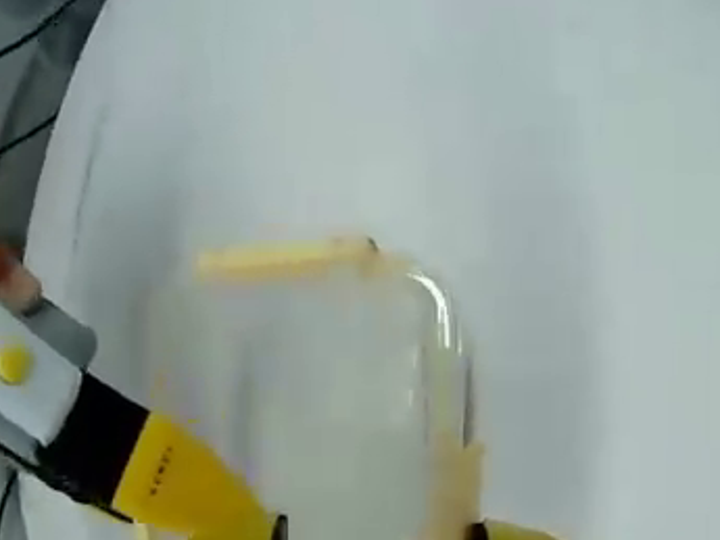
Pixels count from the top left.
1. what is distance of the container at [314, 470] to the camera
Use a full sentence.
Seen from the camera, the container at [314, 470] lies at a depth of 0.189 metres.
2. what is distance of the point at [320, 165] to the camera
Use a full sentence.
Seen from the camera, the point at [320, 165] lies at a depth of 0.228 metres.
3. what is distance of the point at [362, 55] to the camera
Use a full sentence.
Seen from the camera, the point at [362, 55] lies at a depth of 0.242 metres.
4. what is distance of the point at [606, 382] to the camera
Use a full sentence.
Seen from the camera, the point at [606, 382] lies at a depth of 0.168 metres.
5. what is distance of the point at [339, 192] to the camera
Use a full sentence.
Seen from the camera, the point at [339, 192] lies at a depth of 0.221 metres.
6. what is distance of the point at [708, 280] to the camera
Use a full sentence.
Seen from the camera, the point at [708, 280] lies at a depth of 0.166 metres.
